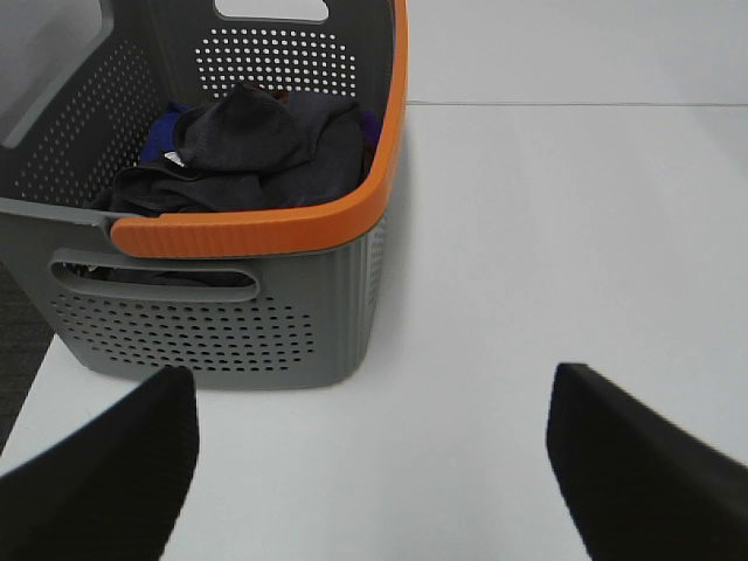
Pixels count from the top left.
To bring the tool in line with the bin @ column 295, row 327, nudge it left.
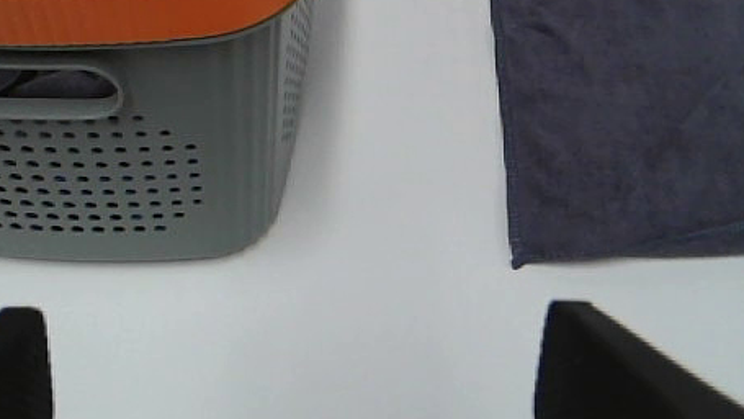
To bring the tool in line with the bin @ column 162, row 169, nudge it left.
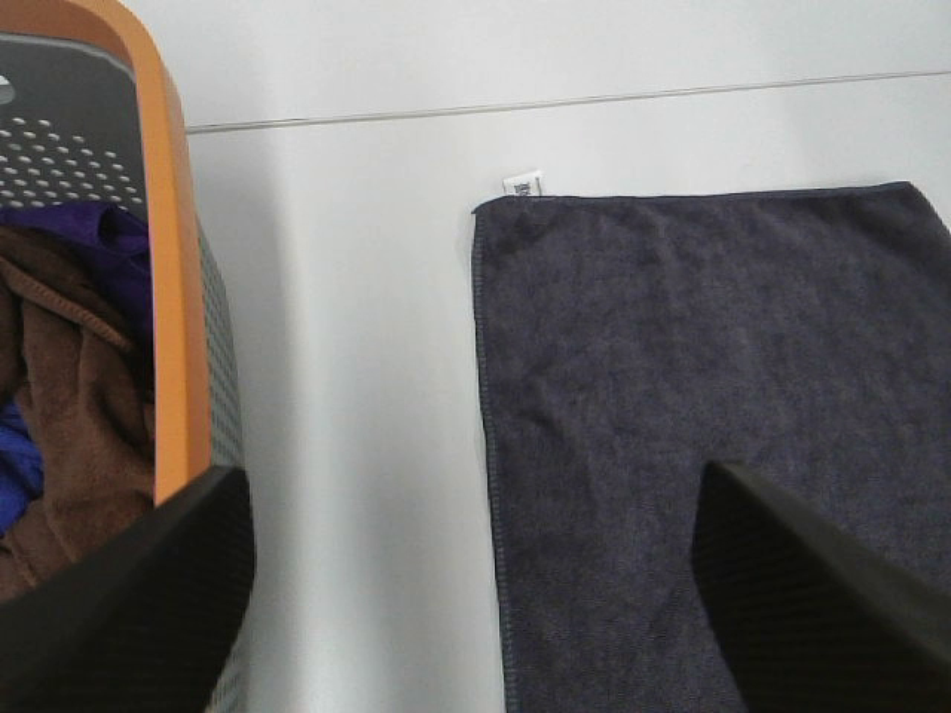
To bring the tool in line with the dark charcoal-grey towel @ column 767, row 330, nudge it right.
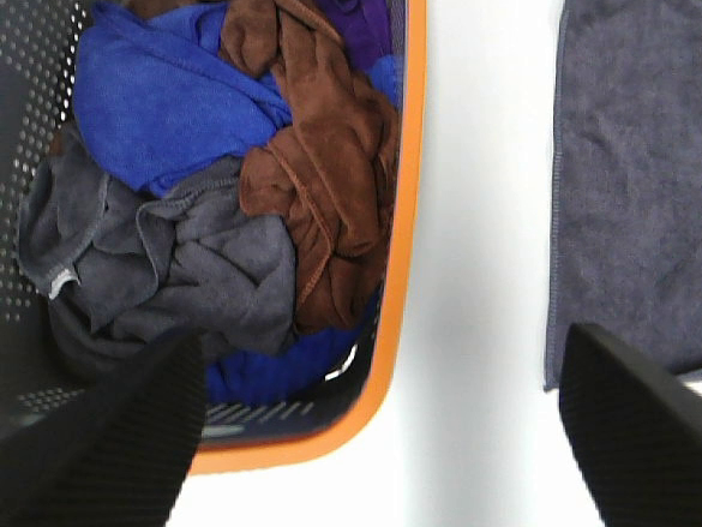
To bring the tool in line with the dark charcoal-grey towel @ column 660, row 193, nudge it right.
